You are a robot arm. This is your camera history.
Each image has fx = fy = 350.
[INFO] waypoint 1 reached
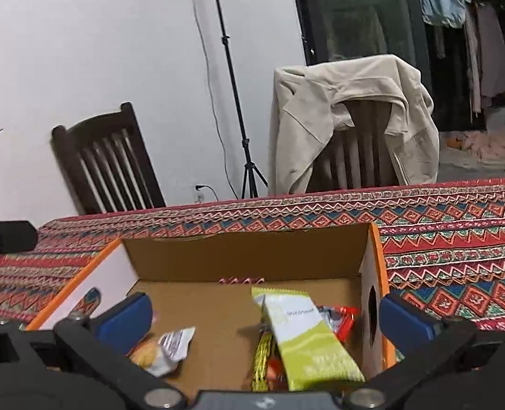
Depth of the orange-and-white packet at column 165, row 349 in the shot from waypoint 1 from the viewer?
around 11.9 inches
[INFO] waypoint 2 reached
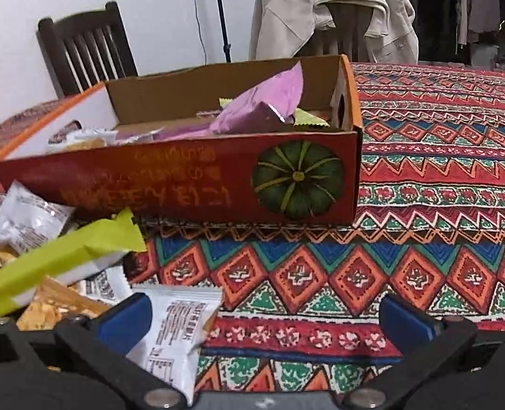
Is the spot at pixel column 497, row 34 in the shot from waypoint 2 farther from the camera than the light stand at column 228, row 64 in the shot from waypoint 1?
yes
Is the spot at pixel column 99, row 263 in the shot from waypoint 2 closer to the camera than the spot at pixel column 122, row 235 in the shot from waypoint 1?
yes
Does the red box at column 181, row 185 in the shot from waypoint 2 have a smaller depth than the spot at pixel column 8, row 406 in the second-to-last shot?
no
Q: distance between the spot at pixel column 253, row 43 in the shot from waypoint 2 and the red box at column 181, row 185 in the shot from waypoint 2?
around 42.4 inches
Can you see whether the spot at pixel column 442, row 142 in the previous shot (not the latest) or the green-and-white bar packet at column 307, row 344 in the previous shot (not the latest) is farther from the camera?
the spot at pixel column 442, row 142 in the previous shot (not the latest)
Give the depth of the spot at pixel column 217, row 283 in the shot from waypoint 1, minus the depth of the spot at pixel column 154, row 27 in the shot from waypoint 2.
-35.3 inches
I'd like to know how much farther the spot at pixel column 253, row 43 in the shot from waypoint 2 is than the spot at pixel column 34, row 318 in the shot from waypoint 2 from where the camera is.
around 39.3 inches
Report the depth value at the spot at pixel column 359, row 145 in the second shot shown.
around 7.8 inches
